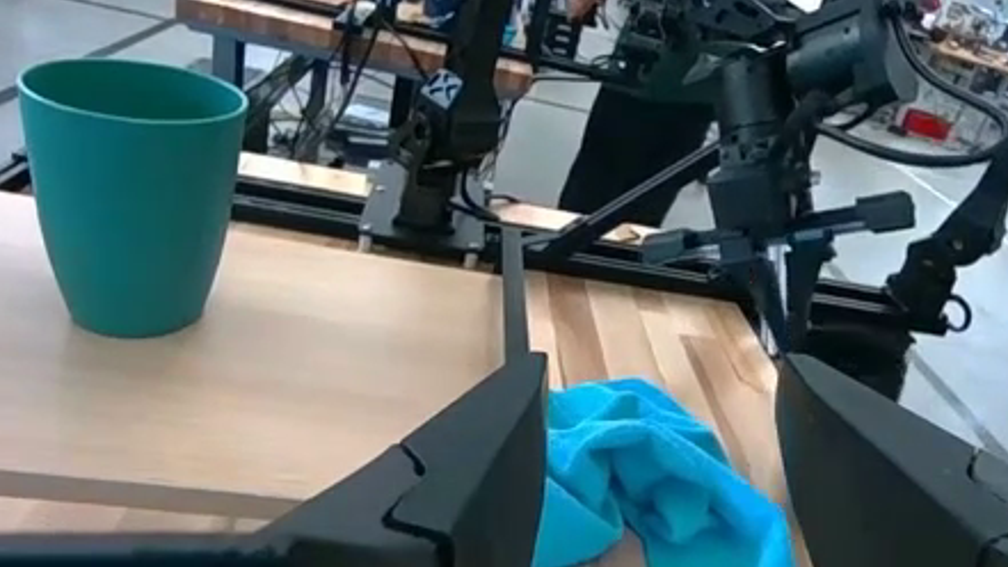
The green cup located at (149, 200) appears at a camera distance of 28 cm.
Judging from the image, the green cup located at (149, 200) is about 12 cm long.
